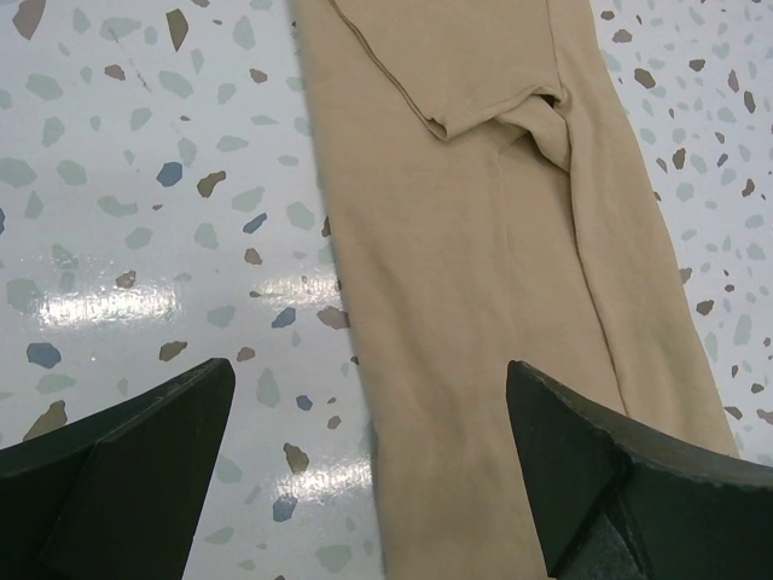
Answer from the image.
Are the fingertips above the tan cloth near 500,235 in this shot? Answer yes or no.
No
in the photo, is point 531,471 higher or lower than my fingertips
Lower
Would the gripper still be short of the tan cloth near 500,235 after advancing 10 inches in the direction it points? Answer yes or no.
No
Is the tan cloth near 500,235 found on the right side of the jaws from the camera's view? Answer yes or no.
Yes
